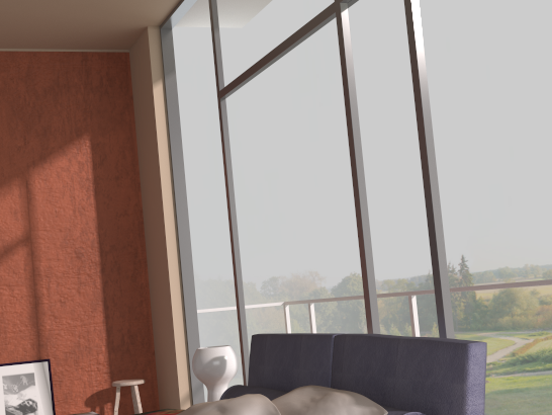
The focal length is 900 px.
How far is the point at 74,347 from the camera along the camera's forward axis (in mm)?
6581

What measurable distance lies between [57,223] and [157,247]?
79 cm

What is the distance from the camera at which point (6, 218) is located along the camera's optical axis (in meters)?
6.51

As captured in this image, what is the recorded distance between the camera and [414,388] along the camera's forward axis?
2.73 meters

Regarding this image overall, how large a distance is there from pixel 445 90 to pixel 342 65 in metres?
19.4

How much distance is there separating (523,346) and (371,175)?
221 inches

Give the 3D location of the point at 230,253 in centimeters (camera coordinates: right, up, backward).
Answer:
(-125, -124, -2415)

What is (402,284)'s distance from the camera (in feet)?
74.7

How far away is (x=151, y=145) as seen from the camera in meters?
6.60

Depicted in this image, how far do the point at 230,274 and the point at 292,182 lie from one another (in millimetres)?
2997

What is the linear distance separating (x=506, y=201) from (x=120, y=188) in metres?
16.8

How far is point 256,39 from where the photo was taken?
24.4 metres

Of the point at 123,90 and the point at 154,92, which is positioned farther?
the point at 123,90

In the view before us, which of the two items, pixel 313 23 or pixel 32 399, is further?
pixel 32 399

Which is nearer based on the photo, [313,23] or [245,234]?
[313,23]

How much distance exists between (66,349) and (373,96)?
58.1 feet

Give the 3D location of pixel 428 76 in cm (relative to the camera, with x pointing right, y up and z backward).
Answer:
(380, 327, -2297)

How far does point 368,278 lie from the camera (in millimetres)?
3886

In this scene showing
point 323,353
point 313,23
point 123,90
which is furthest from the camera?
point 123,90

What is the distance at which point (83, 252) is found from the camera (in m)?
6.70

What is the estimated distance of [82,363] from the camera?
6587mm

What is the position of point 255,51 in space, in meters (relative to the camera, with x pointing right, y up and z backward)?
(-0.57, 4.20, -24.37)

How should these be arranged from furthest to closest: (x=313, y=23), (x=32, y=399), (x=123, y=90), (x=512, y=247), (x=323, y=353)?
(x=512, y=247), (x=123, y=90), (x=32, y=399), (x=313, y=23), (x=323, y=353)
